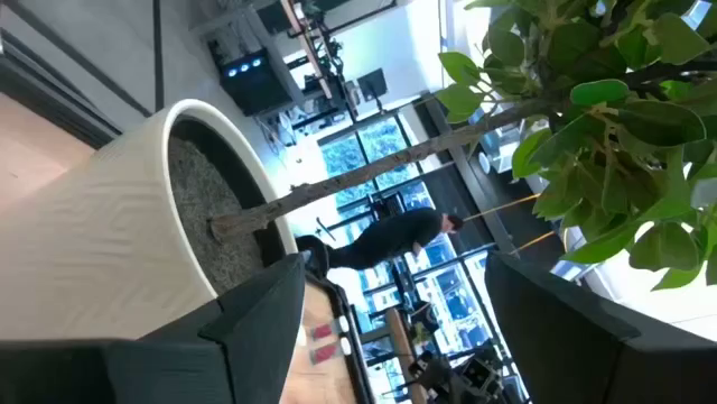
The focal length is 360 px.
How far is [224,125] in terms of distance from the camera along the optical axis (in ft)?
0.736

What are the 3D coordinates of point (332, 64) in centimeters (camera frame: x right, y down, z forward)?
(-30.5, -143.6, 369.7)

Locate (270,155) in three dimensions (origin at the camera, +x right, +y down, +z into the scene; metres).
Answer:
(-0.916, -0.500, 3.634)

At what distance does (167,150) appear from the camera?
0.171 metres

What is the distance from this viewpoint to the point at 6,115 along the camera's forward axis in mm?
234

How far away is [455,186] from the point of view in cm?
427.0

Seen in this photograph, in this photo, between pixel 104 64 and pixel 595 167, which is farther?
pixel 104 64

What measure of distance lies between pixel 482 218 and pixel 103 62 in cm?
362.7

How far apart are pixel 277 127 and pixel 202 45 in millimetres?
1221

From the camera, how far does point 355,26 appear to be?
3.718m

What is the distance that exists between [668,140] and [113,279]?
265mm

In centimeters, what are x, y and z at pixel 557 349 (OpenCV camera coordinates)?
(4.0, 2.9, 7.3)

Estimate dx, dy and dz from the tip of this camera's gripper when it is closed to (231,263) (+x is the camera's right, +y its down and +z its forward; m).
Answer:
(-0.082, 0.013, 0.091)

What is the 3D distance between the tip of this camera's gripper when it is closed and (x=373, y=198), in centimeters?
451.1

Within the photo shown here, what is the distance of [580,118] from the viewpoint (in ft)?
0.621

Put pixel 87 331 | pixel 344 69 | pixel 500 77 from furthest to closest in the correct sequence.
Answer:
pixel 344 69
pixel 500 77
pixel 87 331

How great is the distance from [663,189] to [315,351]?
51.9 centimetres

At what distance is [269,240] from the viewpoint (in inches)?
9.69

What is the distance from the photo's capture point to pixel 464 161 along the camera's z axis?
4348 millimetres

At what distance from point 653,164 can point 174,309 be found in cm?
23.9

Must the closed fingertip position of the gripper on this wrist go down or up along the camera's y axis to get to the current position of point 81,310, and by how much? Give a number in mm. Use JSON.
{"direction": "down", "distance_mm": 27}

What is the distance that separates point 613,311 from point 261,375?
0.070 metres

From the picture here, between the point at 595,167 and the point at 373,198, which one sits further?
the point at 373,198

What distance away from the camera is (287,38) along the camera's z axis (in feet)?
11.378

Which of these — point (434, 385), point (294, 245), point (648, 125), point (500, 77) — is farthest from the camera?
point (434, 385)

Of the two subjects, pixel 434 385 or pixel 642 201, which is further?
pixel 434 385

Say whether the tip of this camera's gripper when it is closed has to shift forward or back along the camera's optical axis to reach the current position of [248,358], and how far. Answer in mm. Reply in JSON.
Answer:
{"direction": "back", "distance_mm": 42}
